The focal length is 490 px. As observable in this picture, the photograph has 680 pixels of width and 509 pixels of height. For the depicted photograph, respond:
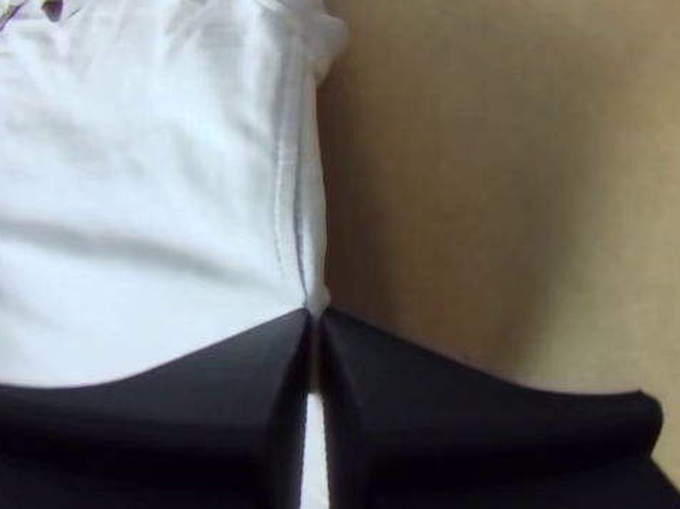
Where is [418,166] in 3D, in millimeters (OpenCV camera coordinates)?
(37, -41, 225)

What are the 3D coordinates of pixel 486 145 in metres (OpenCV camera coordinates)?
(0.068, -0.049, 0.216)

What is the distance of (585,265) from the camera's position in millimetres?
201

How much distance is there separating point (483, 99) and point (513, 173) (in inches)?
1.50

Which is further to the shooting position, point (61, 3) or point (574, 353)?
point (61, 3)

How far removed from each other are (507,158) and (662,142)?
0.079 metres

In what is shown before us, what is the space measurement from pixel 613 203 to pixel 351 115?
135 mm

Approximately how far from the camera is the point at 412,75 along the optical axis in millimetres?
227

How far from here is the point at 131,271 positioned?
0.847 ft

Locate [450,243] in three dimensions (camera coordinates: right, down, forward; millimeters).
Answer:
(51, -5, 220)

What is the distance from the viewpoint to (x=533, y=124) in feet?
0.685

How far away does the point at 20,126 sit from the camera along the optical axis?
307mm

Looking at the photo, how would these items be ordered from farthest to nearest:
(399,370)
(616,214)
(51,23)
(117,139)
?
1. (51,23)
2. (117,139)
3. (616,214)
4. (399,370)

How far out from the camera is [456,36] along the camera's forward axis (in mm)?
220

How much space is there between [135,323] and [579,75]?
0.269m

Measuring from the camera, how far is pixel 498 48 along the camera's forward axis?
21.4 centimetres

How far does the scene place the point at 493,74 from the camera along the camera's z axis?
0.214 meters

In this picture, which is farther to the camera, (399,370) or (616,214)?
(616,214)

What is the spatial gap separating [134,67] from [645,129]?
0.281 meters

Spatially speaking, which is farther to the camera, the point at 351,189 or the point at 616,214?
the point at 351,189

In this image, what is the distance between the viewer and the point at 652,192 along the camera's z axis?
0.191 meters

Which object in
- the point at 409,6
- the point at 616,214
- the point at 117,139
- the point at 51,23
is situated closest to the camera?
the point at 616,214

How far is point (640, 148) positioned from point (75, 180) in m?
0.317
